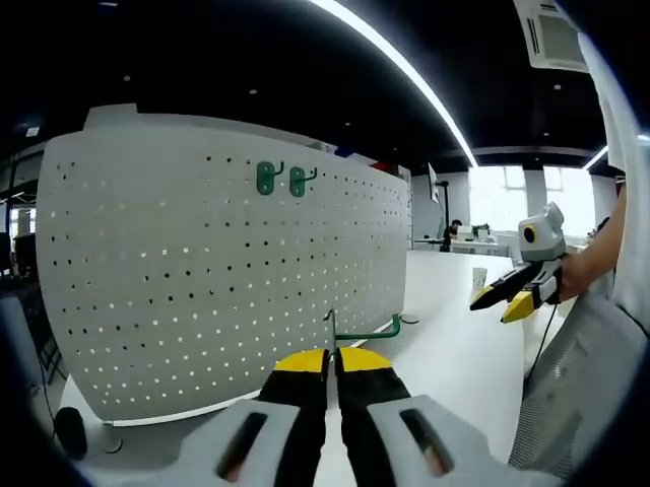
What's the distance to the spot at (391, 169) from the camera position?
The camera is 476.8 cm from the spot at (391, 169).

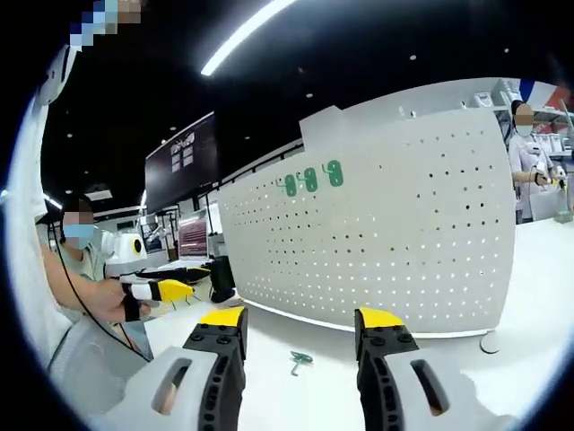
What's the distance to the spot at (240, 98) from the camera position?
The camera is 224.2 cm from the spot at (240, 98).

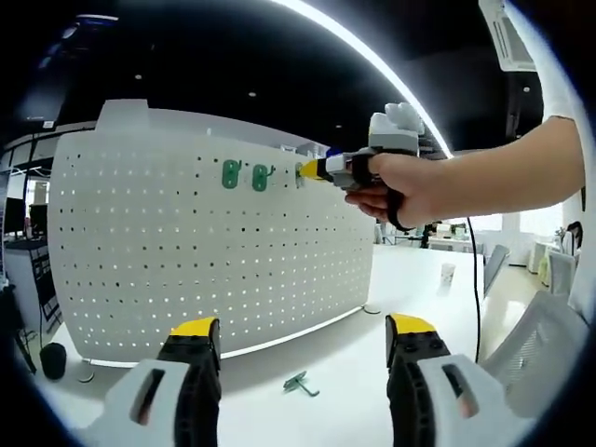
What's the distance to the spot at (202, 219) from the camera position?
The camera is 25.8 cm from the spot at (202, 219).

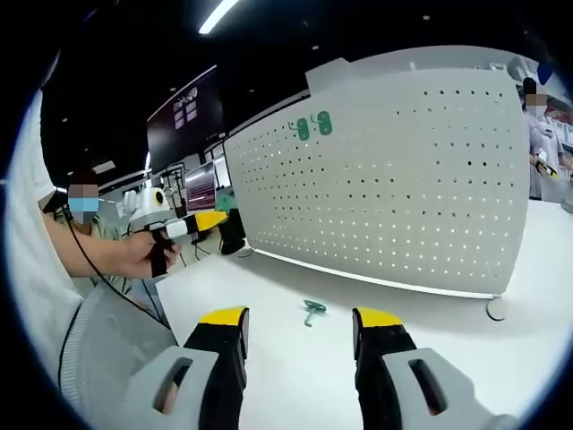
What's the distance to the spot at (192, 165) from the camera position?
The camera is 392.6 cm from the spot at (192, 165).

